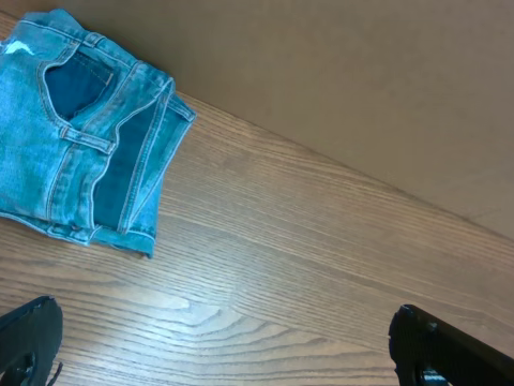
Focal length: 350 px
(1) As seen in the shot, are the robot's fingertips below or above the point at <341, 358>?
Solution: above
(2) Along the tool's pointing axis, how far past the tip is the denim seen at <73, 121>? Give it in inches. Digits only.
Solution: 9.9
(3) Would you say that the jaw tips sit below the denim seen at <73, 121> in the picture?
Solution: yes
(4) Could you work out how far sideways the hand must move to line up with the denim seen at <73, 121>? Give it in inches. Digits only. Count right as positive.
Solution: -5.7
